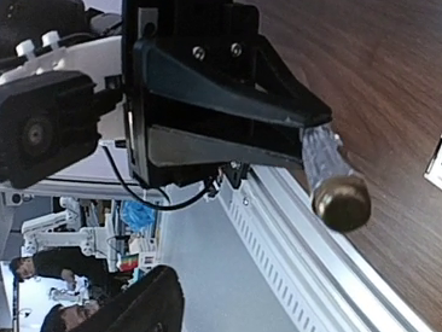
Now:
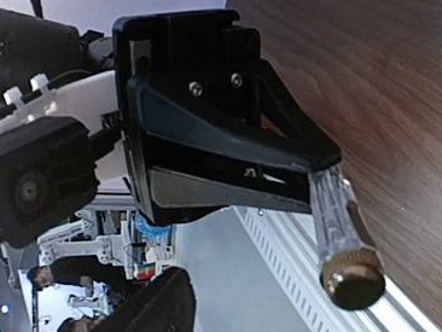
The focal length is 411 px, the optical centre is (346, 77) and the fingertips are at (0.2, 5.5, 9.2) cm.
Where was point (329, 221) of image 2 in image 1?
[320, 160]
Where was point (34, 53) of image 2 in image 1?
[42, 18]
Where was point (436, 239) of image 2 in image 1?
[416, 225]
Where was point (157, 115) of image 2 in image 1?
[161, 74]
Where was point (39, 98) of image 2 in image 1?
[49, 53]
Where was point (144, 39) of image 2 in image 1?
[152, 7]
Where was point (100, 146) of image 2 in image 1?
[105, 102]
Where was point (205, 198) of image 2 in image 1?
[201, 155]
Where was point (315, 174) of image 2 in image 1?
[307, 129]
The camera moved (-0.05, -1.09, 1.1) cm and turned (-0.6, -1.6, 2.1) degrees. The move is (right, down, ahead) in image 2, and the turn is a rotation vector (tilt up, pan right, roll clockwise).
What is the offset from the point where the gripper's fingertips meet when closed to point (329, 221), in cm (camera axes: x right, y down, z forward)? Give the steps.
Same point in image 1: (320, 160)
Lens distortion: too large to triangulate
Estimated depth ≈ 9.7 cm
Right of the camera ≈ -0.4 cm
Down from the camera ≈ 3.6 cm
From the fingertips = (right, down, depth) - fingertips = (-0.4, 3.6, 9.7) - (0.2, 5.5, 9.2) = (-0.6, -1.9, 0.5) cm
Between the fingers? maybe
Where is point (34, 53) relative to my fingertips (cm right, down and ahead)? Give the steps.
Same point in image 1: (42, 18)
Lens distortion: too large to triangulate
Estimated depth ≈ 17.4 cm
Right of the camera ≈ -16.6 cm
Down from the camera ≈ -1.3 cm
From the fingertips = (right, down, depth) - fingertips = (-16.6, -1.3, 17.4) - (0.2, 5.5, 9.2) = (-16.8, -6.8, 8.2) cm
Between the fingers? no
